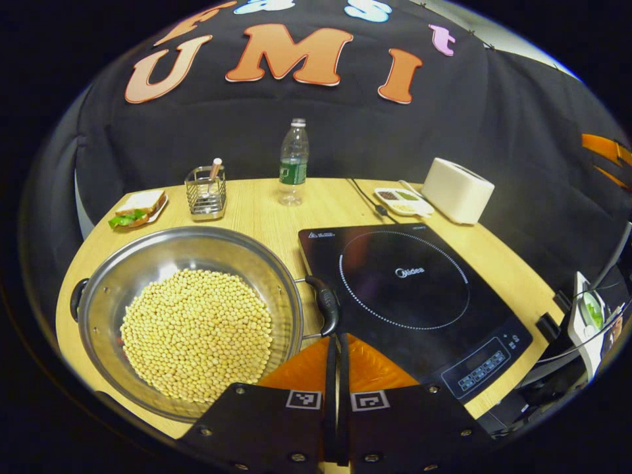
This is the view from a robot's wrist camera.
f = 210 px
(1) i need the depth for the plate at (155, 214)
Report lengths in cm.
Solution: That's 36.9 cm.
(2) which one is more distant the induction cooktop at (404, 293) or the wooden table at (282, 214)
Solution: The wooden table, by depth.
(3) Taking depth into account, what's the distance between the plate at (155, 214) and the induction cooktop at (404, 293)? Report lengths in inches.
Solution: Around 20.0 in, point to point.
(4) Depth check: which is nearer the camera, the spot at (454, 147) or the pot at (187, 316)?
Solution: The pot at (187, 316), it seems.
